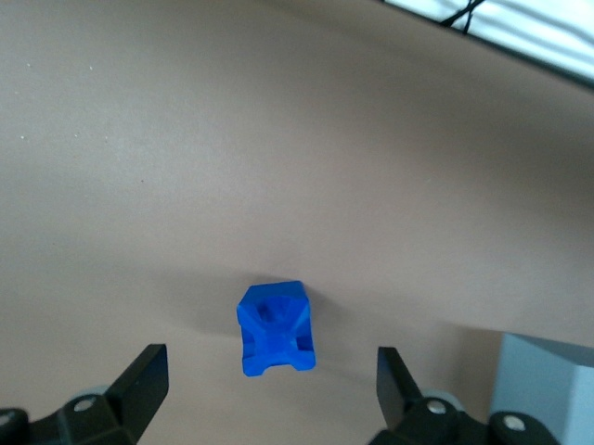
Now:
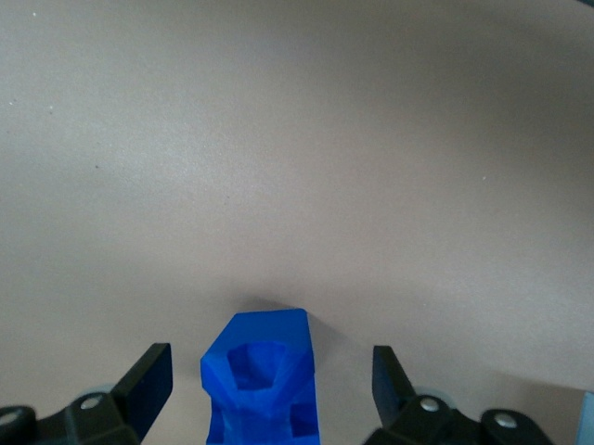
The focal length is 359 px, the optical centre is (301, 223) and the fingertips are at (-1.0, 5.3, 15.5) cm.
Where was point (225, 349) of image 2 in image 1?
[251, 301]
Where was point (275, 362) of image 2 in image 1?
[284, 308]
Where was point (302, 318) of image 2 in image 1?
[300, 285]
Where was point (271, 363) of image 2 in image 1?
[281, 309]
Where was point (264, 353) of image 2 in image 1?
[276, 303]
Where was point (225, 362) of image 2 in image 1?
[252, 306]
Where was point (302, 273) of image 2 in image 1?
[298, 255]
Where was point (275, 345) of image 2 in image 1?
[284, 297]
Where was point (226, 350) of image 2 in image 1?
[252, 301]
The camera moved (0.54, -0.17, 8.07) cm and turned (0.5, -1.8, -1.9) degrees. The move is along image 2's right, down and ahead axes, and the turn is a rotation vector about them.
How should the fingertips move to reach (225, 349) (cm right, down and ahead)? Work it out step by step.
In image 1: (251, 301)
Lens distortion: small
With the camera's turn undone = (251, 301) rotated by (-0.5, 1.8, 1.9) degrees = (260, 302)
Shift in y = 302 - 349 = -47 px
Pixels from centre = 302 - 223 = 79 px
Depth = (focal length · move down - pixels from centre · move ahead) / shift = (359 · (-0.17) - 79 · 8.07) / (-47) = (-61.03 - 637.53) / (-47) = -698.56 / (-47) = 14.9 cm
Right of the camera = (x - centre x) · depth / focal length = (225 - 301) · 14.9 / 359 = -3.2 cm
Down from the camera = (y - centre y) · depth / focal length = (349 - 223) · 14.9 / 359 = 5.2 cm
Offset = (right, down, depth) - fingertips = (-3.2, 5.2, 14.9) - (-1.0, 5.3, 15.5) = (-2.2, -0.1, -0.6) cm
Would closing now pinch that exact spot? maybe
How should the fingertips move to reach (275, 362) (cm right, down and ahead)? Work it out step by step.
In image 1: (284, 308)
Lens distortion: small
With the camera's turn undone = (284, 308) rotated by (-0.5, 1.8, 1.9) degrees = (292, 311)
Shift in y = 311 - 362 = -51 px
Pixels from centre = 311 - 223 = 88 px
Depth = (focal length · move down - pixels from centre · move ahead) / shift = (359 · (-0.17) - 88 · 8.07) / (-51) = (-61.03 - 710.16) / (-51) = -771.19 / (-51) = 15.1 cm
Right of the camera = (x - centre x) · depth / focal length = (275 - 301) · 15.1 / 359 = -1.1 cm
Down from the camera = (y - centre y) · depth / focal length = (362 - 223) · 15.1 / 359 = 5.8 cm
Offset = (right, down, depth) - fingertips = (-1.1, 5.8, 15.1) - (-1.0, 5.3, 15.5) = (-0.1, 0.5, -0.4) cm
Would closing now pinch that exact spot? yes
